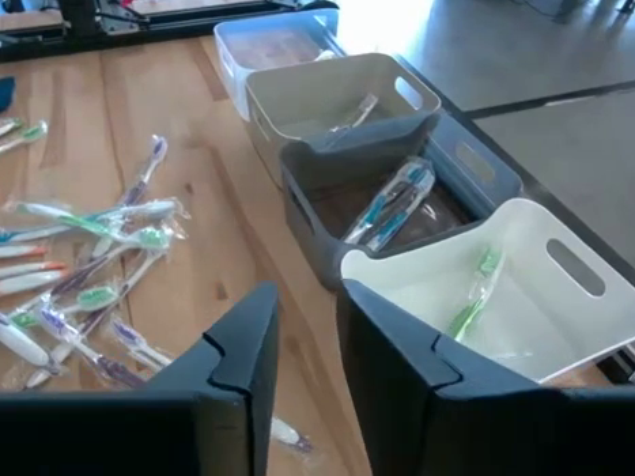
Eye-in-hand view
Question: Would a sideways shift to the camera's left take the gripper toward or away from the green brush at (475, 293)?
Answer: away from

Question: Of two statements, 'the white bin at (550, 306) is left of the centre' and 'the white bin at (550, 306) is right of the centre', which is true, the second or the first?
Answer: the second

